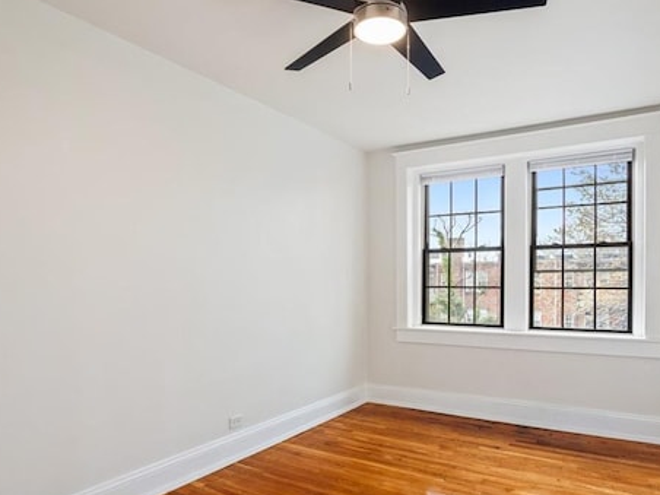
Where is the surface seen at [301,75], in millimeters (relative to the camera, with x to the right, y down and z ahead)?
(-184, -1147, 3249)

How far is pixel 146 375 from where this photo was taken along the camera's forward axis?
2.91 m

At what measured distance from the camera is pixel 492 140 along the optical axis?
4421mm

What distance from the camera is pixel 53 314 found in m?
2.48

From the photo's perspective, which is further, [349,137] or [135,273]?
[349,137]

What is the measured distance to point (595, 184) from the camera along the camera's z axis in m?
4.16

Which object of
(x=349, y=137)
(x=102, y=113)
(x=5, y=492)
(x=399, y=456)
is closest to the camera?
(x=5, y=492)

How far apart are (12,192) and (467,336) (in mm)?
3706

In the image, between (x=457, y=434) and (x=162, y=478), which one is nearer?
(x=162, y=478)

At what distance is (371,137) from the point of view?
4.68 m

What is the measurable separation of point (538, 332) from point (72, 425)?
3632 millimetres

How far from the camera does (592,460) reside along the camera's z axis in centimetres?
328

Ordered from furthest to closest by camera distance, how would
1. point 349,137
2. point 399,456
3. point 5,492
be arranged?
point 349,137, point 399,456, point 5,492

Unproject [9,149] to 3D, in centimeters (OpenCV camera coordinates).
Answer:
(-151, -46, 235)

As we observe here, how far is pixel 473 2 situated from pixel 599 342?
311cm

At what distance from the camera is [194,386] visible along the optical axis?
3194 millimetres

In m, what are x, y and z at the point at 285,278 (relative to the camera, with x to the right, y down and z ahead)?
(-0.37, 0.26, 4.01)

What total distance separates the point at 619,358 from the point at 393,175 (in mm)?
2684

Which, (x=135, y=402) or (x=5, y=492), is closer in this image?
(x=5, y=492)

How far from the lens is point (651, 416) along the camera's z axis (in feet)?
11.9

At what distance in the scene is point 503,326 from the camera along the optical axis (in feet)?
14.6

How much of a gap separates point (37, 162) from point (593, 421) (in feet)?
14.3

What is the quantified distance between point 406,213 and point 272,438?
8.31 feet
